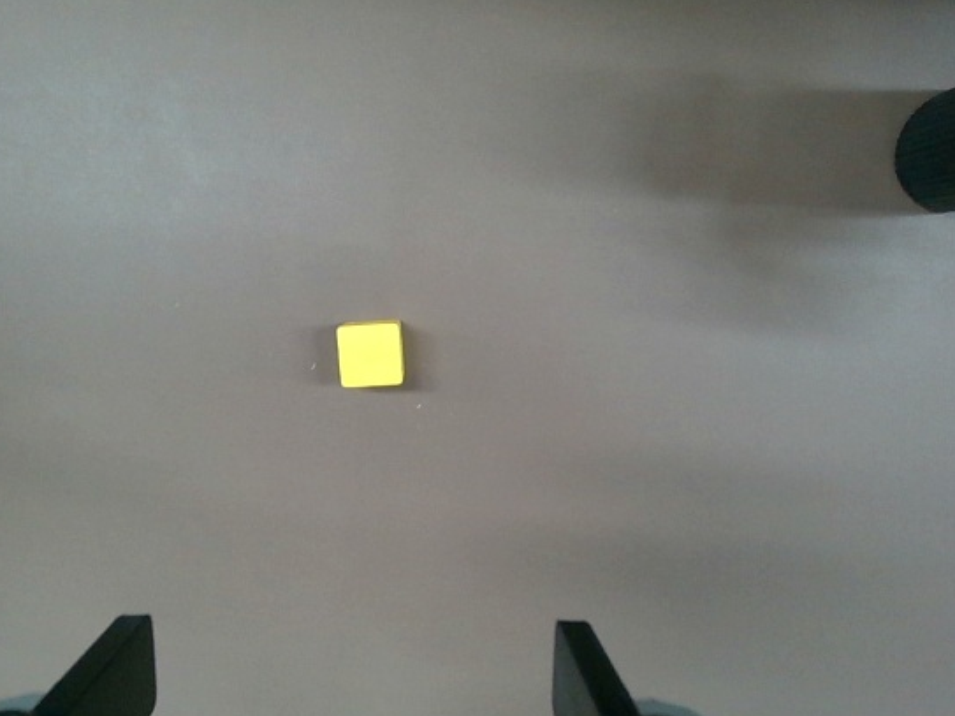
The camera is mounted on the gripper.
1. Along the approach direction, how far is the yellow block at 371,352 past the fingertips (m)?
0.388 m
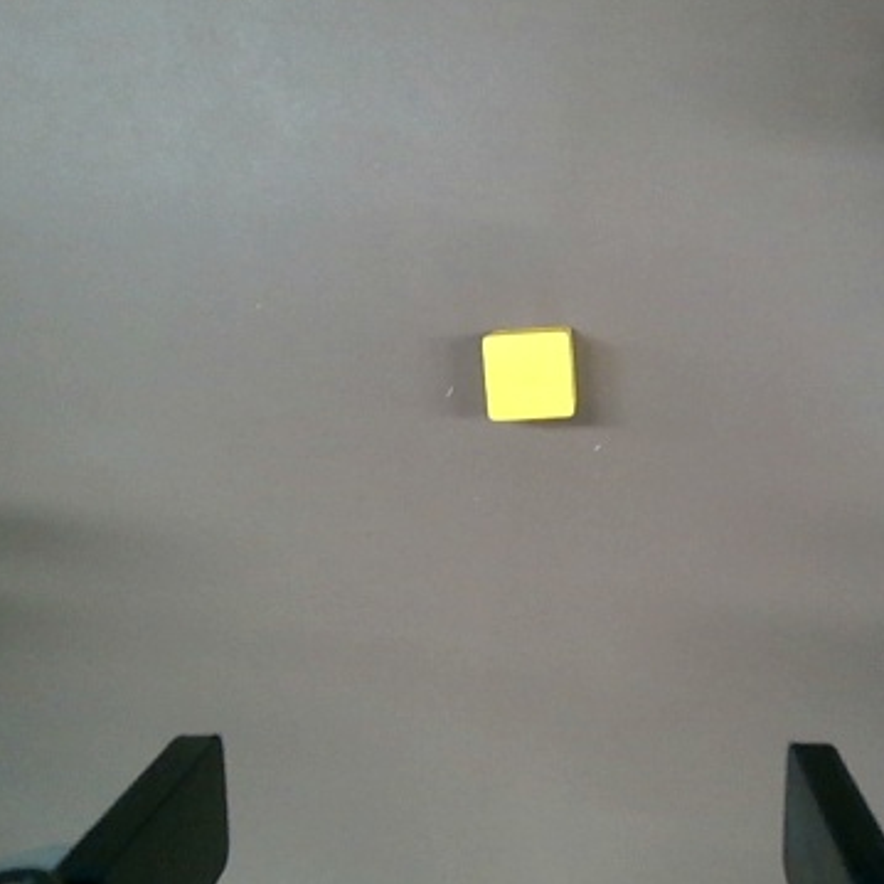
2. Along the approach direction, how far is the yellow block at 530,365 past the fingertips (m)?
0.389 m
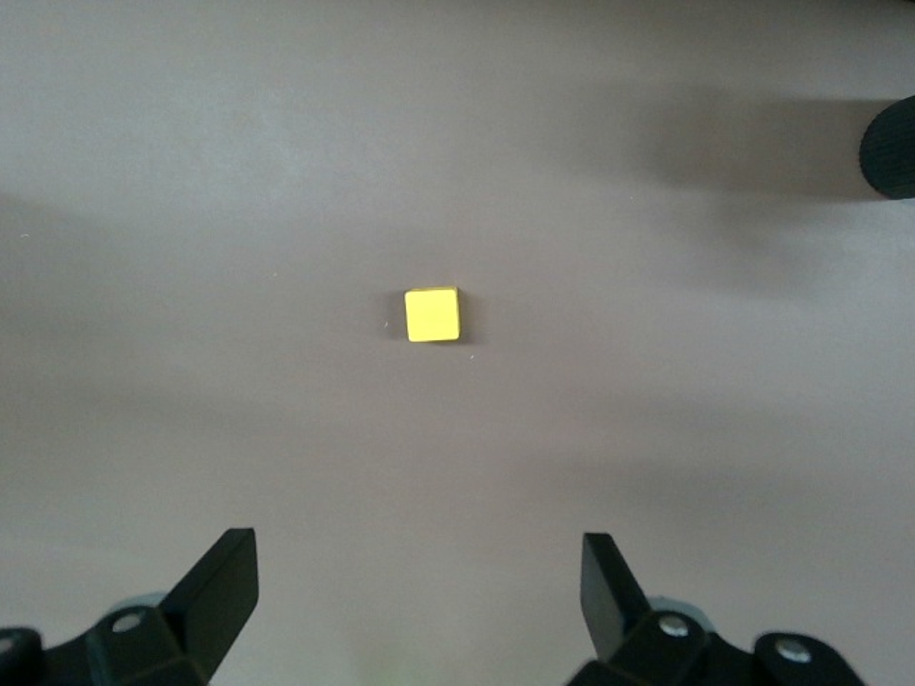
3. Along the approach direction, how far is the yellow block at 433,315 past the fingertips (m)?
0.388 m
